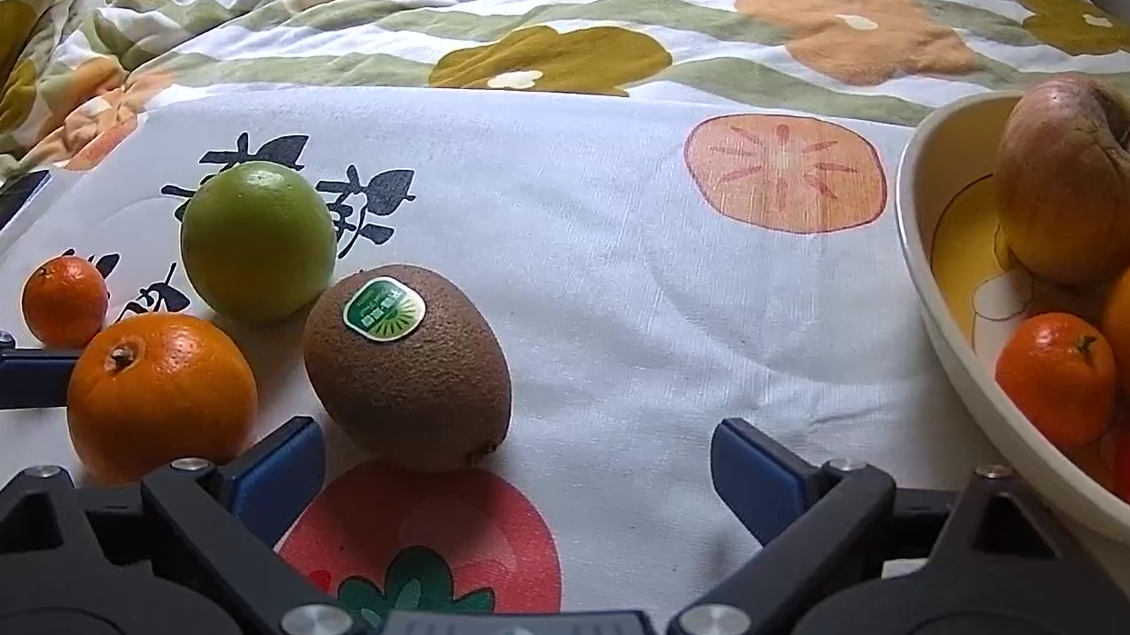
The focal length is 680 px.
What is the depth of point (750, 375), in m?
0.184
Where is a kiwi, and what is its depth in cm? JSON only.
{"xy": [425, 398], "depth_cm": 16.0}
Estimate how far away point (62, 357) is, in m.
0.170
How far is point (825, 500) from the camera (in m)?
0.080
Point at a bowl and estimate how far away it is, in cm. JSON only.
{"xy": [975, 295], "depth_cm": 18.2}
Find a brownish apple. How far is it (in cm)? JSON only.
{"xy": [1082, 176], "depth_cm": 14.2}
